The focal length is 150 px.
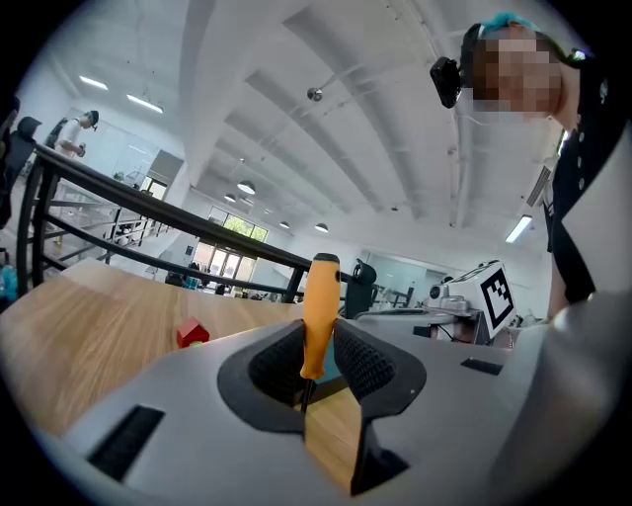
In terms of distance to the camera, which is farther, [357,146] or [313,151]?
[313,151]

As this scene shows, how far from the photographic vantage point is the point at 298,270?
37.00 inches

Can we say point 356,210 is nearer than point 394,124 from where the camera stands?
No

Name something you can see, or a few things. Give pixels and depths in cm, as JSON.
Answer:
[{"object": "screwdriver", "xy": [321, 295], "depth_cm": 10.0}]

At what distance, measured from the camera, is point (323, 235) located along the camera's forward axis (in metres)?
6.30

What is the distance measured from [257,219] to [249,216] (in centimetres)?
37.7

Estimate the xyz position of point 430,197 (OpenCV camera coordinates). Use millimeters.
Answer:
(3068, -1447, 3357)

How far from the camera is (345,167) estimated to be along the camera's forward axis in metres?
3.56

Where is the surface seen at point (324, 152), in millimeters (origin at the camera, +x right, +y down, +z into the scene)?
(187, -2437, 3328)

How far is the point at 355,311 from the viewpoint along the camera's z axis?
1004mm

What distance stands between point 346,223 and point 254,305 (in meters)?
5.59

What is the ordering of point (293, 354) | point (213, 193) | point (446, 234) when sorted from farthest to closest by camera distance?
point (213, 193) → point (446, 234) → point (293, 354)

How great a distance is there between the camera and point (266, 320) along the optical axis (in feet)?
1.65

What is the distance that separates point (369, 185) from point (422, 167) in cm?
153.1

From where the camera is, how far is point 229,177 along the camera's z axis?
500.5 centimetres

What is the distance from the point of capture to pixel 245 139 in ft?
10.75

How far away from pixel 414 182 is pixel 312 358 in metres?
4.36

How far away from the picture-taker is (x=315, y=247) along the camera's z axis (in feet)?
20.81
